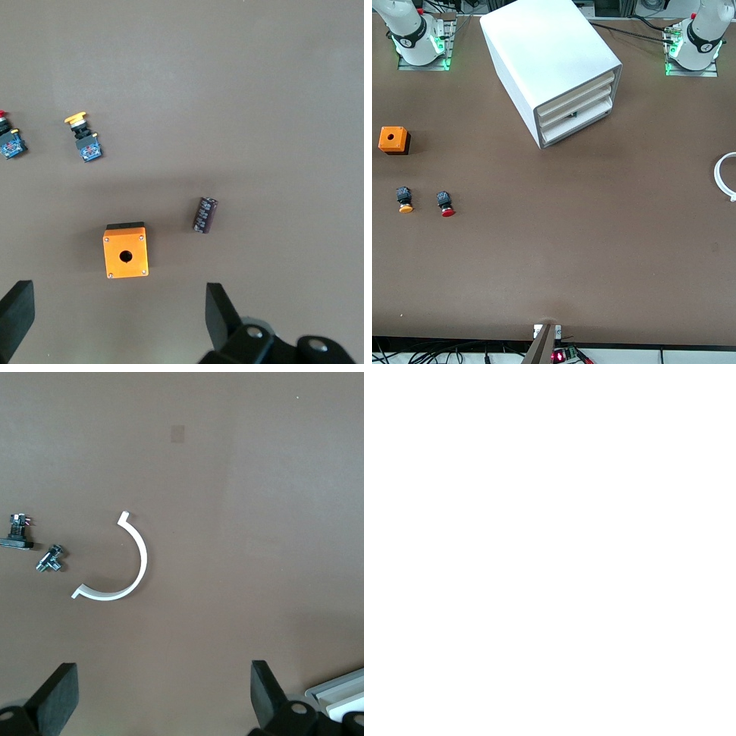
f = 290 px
Prompt: Is the orange box at (x=124, y=252) still farther away than 30 in along the line the tool tip is pointing? Yes or no?
Response: No

Prompt: is it lined up with the orange box at (x=124, y=252) within 2 in or not
Yes or no?
Response: No

